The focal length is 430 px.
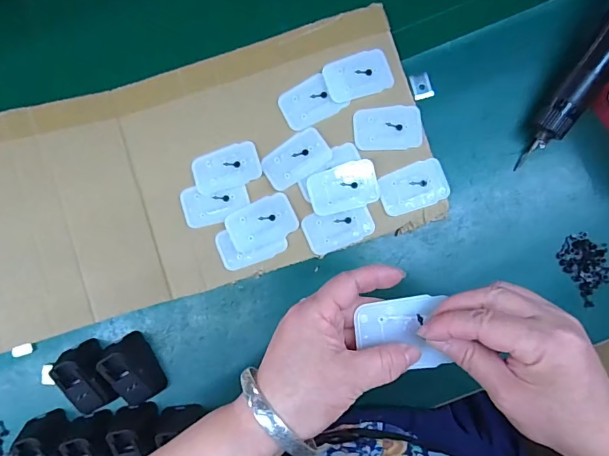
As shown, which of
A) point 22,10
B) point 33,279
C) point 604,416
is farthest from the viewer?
point 22,10

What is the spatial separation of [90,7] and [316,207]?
0.795 meters

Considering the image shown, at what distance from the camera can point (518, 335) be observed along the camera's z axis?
0.747ft

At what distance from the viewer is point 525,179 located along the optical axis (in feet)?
1.481

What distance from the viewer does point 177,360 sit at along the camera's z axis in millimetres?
457

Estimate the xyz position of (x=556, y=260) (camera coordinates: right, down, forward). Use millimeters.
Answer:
(263, 34, 448)

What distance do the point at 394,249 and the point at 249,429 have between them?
265mm

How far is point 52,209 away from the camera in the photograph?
0.437 m

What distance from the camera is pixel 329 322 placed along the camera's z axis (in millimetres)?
257

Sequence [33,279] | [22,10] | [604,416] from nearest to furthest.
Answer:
[604,416] < [33,279] < [22,10]

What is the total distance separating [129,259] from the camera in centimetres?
44.6

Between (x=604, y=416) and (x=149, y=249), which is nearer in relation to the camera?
(x=604, y=416)

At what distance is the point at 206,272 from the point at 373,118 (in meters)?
0.238

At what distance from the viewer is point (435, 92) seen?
45.1 centimetres

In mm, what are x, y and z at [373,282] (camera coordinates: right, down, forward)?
(45, 36, 278)

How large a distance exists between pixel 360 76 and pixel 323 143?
8.1 centimetres

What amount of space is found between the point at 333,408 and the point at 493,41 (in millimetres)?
416

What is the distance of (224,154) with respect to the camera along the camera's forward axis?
446mm

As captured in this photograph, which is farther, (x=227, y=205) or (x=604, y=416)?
(x=227, y=205)

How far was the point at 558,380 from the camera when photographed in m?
0.221

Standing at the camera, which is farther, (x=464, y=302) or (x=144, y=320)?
(x=144, y=320)

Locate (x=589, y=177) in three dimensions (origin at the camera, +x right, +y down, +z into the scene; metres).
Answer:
(0.298, -0.052, 0.447)

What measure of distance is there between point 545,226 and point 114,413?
0.493 m
